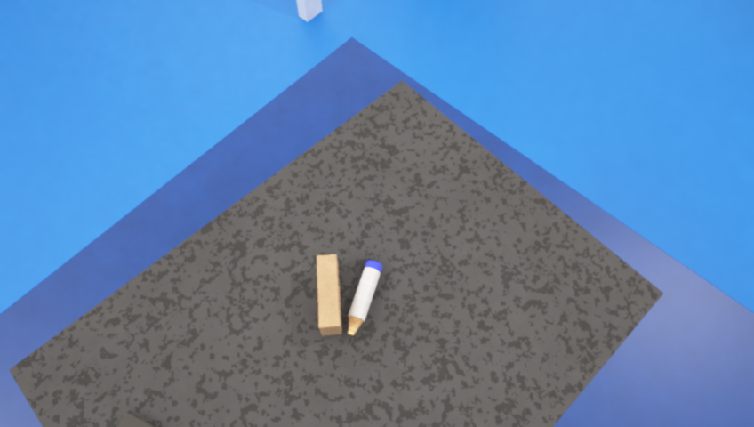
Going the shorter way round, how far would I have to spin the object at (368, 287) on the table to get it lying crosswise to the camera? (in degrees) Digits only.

72

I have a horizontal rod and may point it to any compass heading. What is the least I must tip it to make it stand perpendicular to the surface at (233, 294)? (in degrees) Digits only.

90

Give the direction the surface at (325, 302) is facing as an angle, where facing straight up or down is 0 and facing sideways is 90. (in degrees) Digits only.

0

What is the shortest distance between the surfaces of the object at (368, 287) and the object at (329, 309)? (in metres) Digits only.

0.006

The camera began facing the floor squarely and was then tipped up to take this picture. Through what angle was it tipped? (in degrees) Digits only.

26

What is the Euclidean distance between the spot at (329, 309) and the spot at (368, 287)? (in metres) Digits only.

0.051

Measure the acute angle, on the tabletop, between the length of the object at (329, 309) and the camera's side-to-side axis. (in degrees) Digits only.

85

